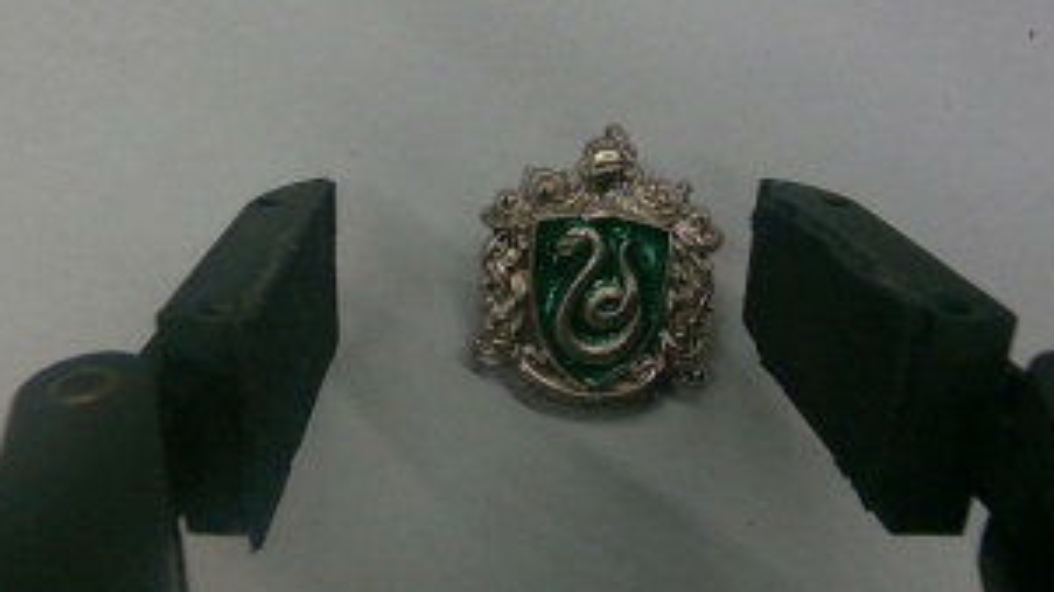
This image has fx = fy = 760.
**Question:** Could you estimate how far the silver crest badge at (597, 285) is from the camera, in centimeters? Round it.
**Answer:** 10 cm.

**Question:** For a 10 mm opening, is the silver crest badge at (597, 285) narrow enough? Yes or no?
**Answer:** no

